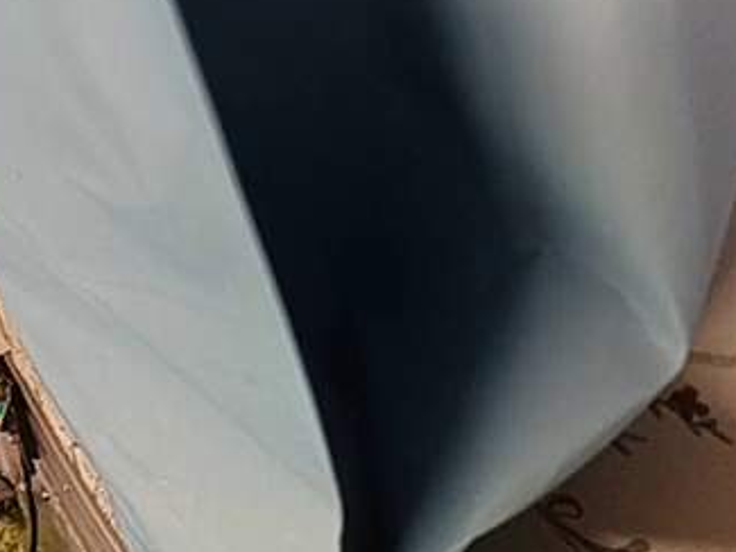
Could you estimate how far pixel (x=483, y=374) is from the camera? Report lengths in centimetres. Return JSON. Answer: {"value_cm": 8.2}
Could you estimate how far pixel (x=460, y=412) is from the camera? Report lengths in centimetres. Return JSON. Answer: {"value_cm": 8.4}
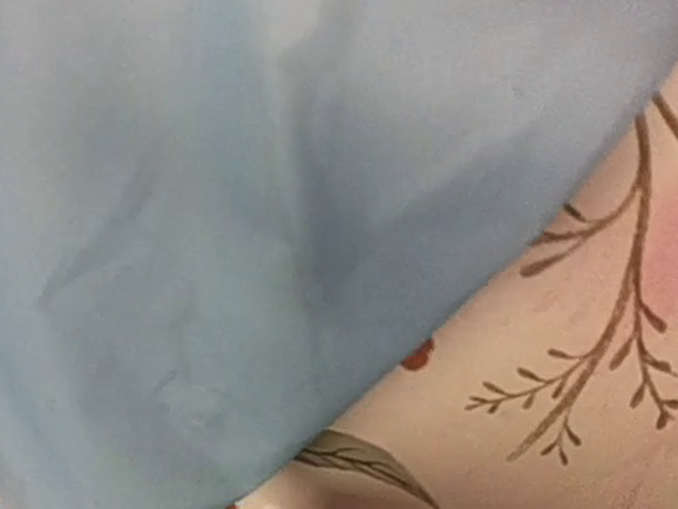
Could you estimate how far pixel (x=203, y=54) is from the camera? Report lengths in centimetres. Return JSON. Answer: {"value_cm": 7.6}
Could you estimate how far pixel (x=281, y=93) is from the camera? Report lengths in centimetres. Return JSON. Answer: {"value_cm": 7.5}
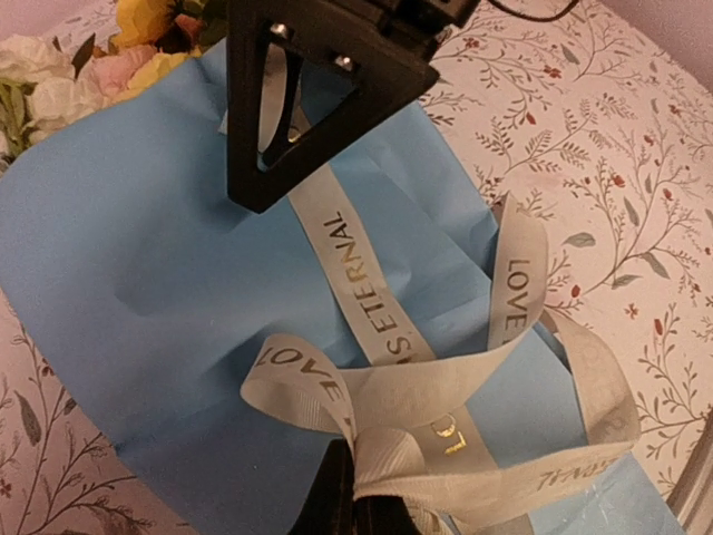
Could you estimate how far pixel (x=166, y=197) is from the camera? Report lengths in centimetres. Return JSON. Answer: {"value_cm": 14.6}
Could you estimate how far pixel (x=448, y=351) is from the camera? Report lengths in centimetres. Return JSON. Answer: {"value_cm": 14.0}
